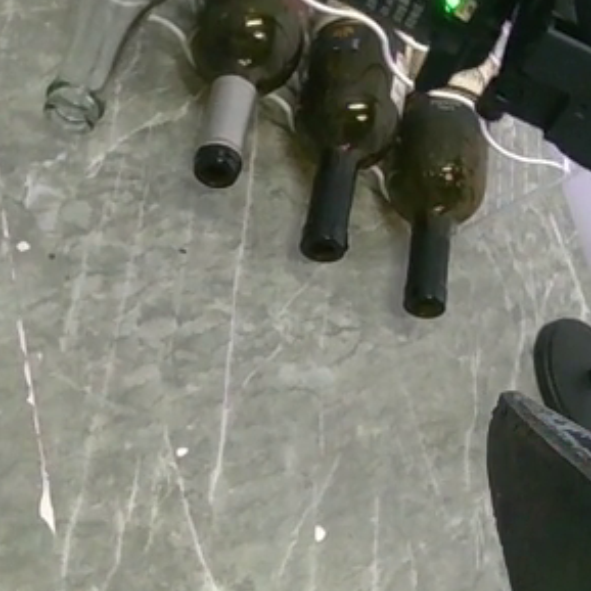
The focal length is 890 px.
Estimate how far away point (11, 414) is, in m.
0.441
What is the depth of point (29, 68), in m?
0.520
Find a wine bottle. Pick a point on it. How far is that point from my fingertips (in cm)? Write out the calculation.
Where the fingertips would meet: pixel (229, 404), depth ~ 14.9 cm
Wine bottle: pixel (246, 43), depth ~ 55.6 cm
Forward = object depth - fingertip depth = 55.6 - 14.9 = 40.7 cm
Right of the fingertips ~ -0.6 cm
Down from the fingertips ~ -17.9 cm
Straight-line distance = sqrt(forward**2 + right**2 + down**2) = sqrt(40.7**2 + (-0.6)**2 + (-17.9)**2) = 44.5 cm
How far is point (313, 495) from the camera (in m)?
0.547
